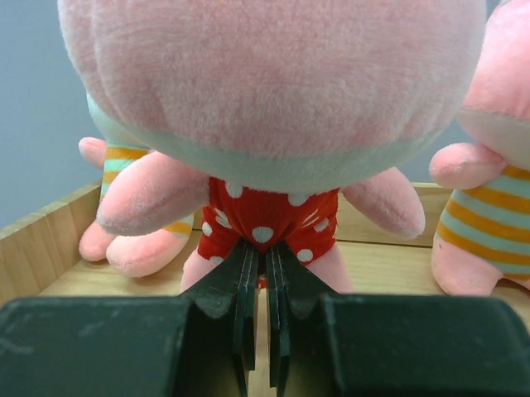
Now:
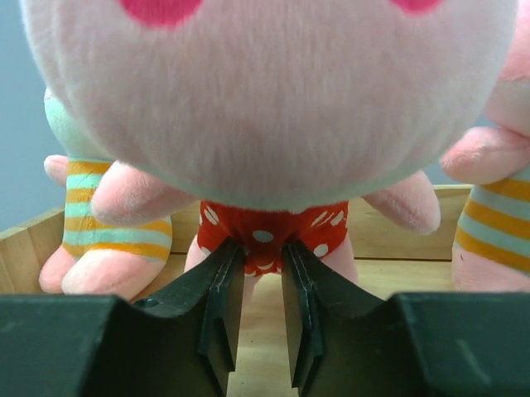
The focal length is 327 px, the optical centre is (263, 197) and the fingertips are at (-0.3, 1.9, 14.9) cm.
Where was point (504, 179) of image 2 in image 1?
[478, 187]
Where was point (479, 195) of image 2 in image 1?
[459, 197]
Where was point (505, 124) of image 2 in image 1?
[482, 142]
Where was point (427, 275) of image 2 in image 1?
[411, 259]
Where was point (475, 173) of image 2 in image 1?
[456, 182]
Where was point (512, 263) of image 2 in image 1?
[478, 253]
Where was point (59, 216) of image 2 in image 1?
[92, 193]
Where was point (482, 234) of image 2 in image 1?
[458, 228]
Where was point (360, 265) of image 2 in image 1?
[354, 248]
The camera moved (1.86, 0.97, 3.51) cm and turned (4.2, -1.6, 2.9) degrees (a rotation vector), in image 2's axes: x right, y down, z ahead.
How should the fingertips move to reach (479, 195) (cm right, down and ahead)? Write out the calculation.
In image 1: (459, 197)
Lens distortion: small
Corrected for the turn = (459, 197) rotated by (-4.2, 1.6, -2.9) degrees = (472, 211)
Disparity in y = 211 - 195 = 16 px
Pixels from centre = 211 - 197 = 14 px
Depth = (focal length * move down - pixels from centre * move ahead) / disparity = (327 * 0.97 - 14 * 3.51) / 16 = (317.19 - 49.14) / 16 = 268.05 / 16 = 16.8 cm
Right of the camera ~ 11.3 cm
Down from the camera ~ -0.1 cm
Offset = (right, down, depth) - fingertips = (11.3, -0.1, 16.8) - (-0.3, 1.9, 14.9) = (11.6, -2.0, 1.9) cm
Would closing now pinch that exact spot? no
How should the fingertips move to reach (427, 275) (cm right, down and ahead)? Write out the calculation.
In image 1: (411, 259)
Lens distortion: small
Corrected for the turn = (411, 259) rotated by (-4.2, 1.6, -2.9) degrees = (428, 277)
Disparity in y = 277 - 275 = 2 px, too small to triangulate
Depth ~ 21.2 cm
Right of the camera ~ 10.8 cm
Down from the camera ~ 5.1 cm
Offset = (right, down, depth) - fingertips = (10.8, 5.1, 21.2) - (-0.3, 1.9, 14.9) = (11.1, 3.2, 6.3) cm
Would closing now pinch that exact spot? no
